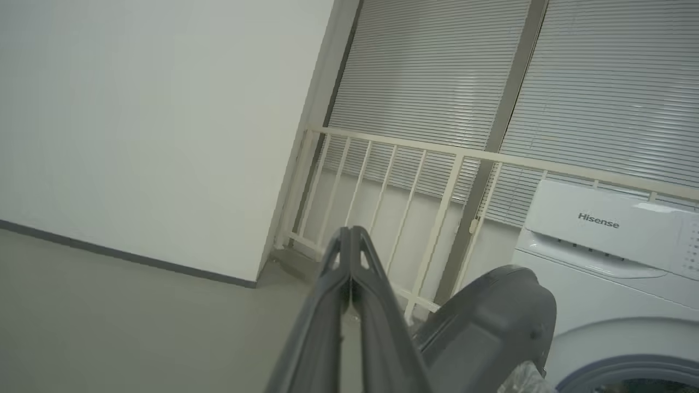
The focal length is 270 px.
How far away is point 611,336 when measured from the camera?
0.427m

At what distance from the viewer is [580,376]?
439mm

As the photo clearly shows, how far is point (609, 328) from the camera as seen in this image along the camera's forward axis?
43.0cm

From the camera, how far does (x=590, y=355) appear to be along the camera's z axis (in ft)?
1.435

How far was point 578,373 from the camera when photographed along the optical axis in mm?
441

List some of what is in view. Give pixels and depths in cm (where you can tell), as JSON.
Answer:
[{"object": "washing machine door", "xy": [632, 367], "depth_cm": 40.3}, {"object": "railing", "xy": [420, 169]}]
